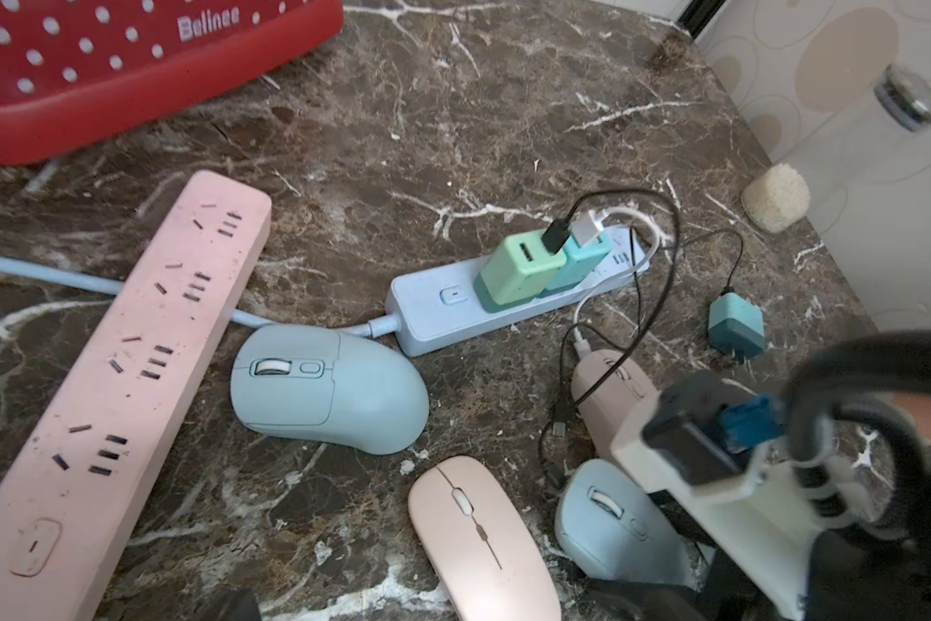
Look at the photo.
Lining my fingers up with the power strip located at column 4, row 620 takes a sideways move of 153 millimetres left.
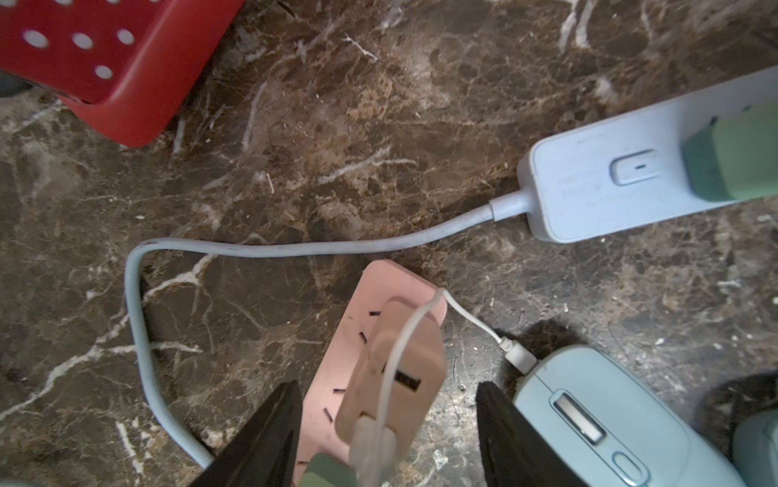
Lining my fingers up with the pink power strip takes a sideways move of 1 millimetre right.
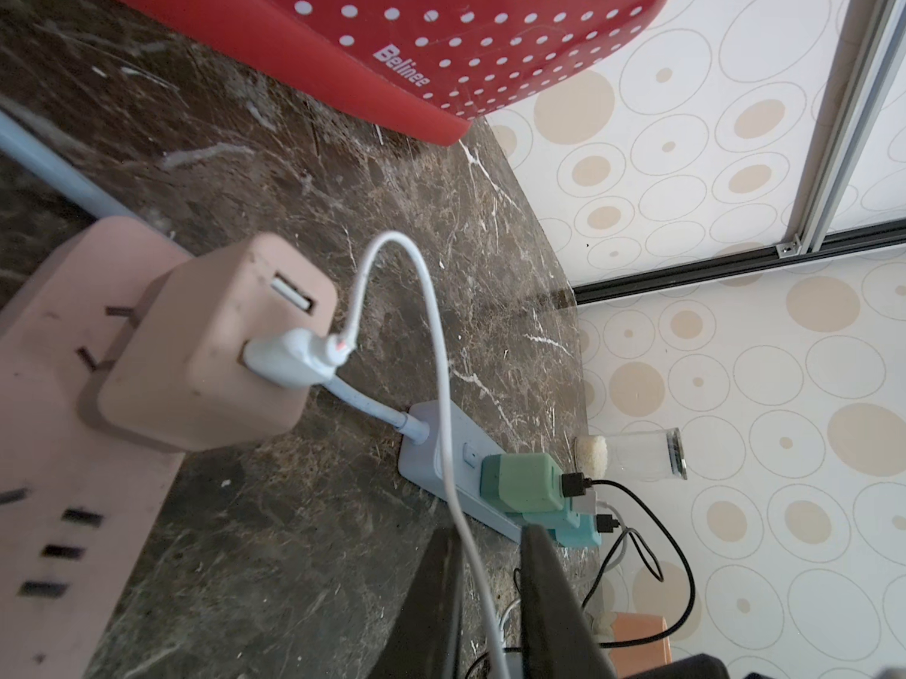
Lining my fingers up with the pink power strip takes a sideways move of 94 millimetres left.
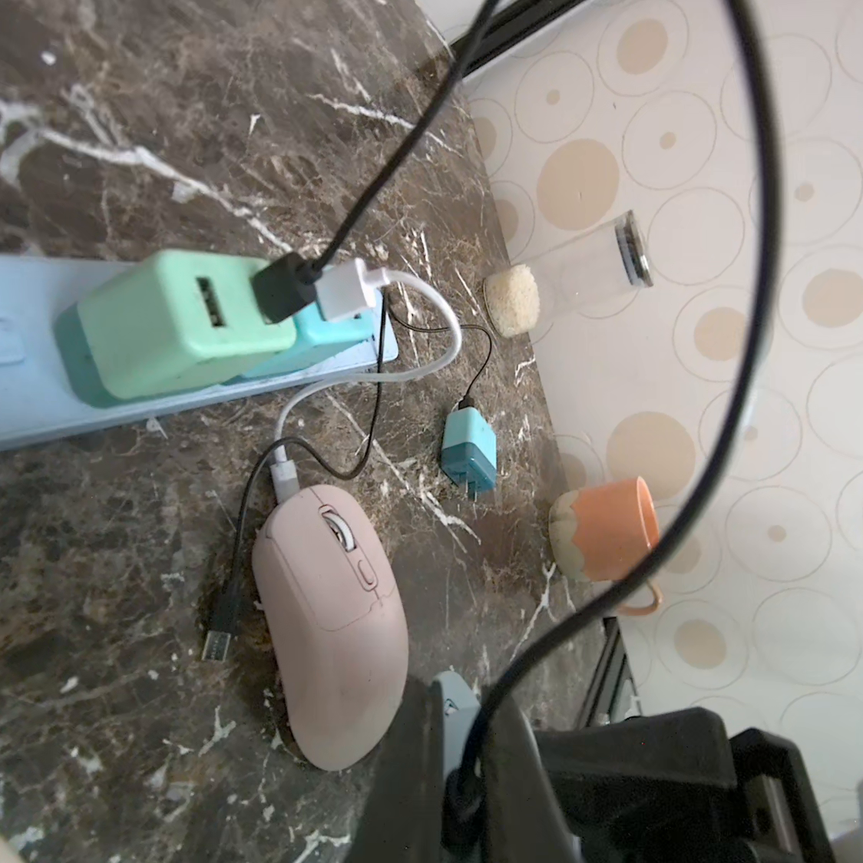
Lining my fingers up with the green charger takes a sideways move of 67 millimetres left.
